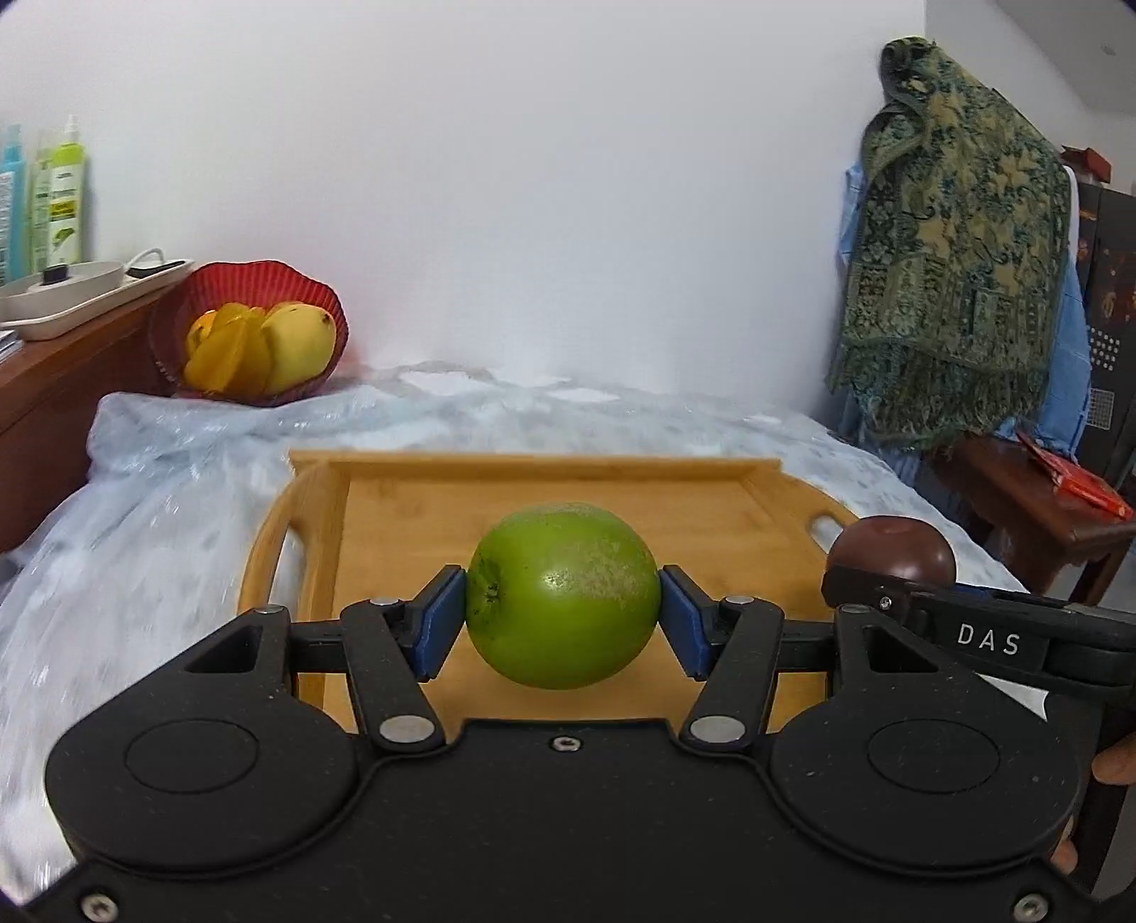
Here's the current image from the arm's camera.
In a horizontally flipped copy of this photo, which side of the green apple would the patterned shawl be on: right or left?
left
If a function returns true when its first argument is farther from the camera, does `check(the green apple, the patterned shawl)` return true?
no
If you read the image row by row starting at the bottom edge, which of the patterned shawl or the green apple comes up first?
the green apple
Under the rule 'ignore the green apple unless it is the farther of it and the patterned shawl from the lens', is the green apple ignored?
yes
